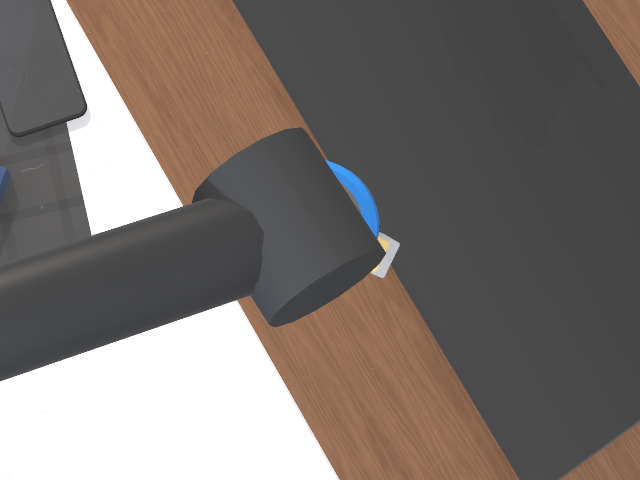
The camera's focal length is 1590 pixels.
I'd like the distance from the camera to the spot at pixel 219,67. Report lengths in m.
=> In this image, the depth of the spot at pixel 219,67 is roughly 2.14 meters.
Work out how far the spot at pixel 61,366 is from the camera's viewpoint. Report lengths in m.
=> The spot at pixel 61,366 appears at a camera distance of 1.36 meters.
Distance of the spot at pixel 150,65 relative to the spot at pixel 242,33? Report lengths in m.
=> Measured point to point, the spot at pixel 242,33 and the spot at pixel 150,65 are 0.13 meters apart.
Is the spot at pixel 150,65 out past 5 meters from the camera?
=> no
